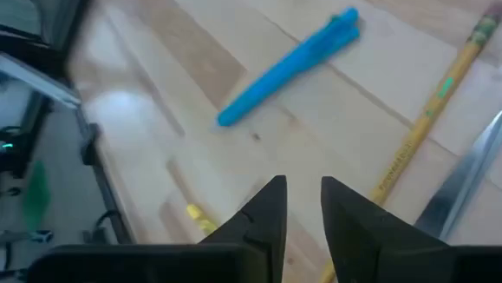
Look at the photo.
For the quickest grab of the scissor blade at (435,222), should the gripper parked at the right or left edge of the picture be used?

right

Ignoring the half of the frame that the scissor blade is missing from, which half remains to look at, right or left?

right

